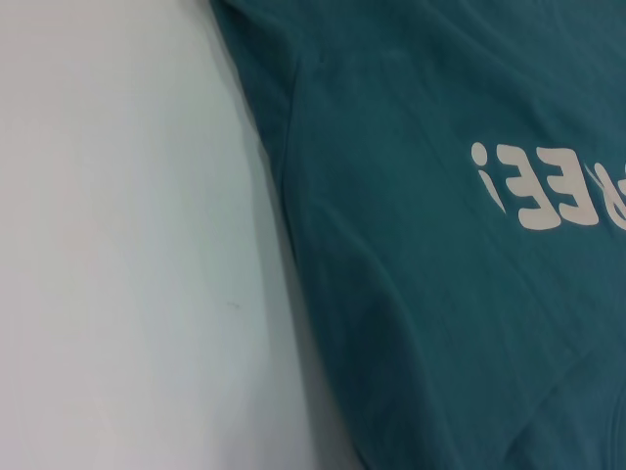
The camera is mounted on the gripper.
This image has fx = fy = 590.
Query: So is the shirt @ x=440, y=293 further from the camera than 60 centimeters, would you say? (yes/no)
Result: no
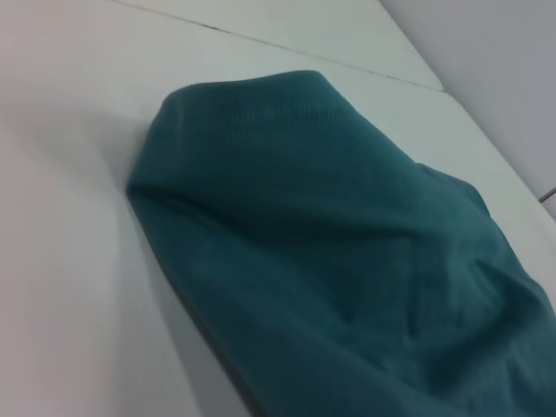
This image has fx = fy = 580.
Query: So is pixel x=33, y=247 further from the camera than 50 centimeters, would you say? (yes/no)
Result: no
